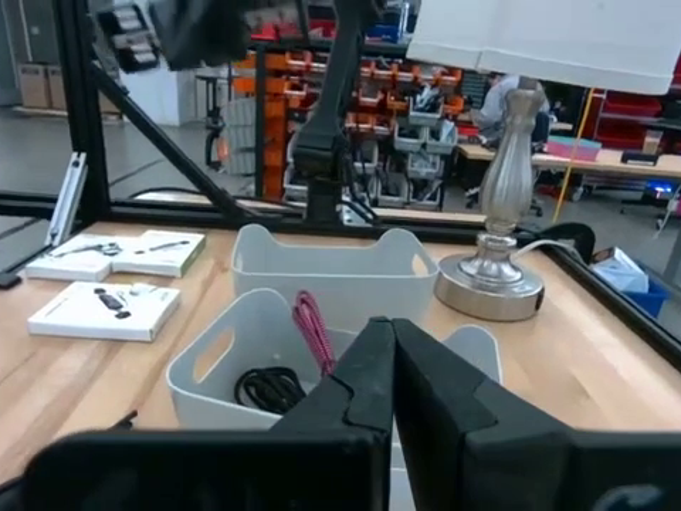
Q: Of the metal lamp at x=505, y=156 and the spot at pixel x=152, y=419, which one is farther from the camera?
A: the metal lamp at x=505, y=156
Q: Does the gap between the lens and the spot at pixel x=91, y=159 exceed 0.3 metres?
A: yes
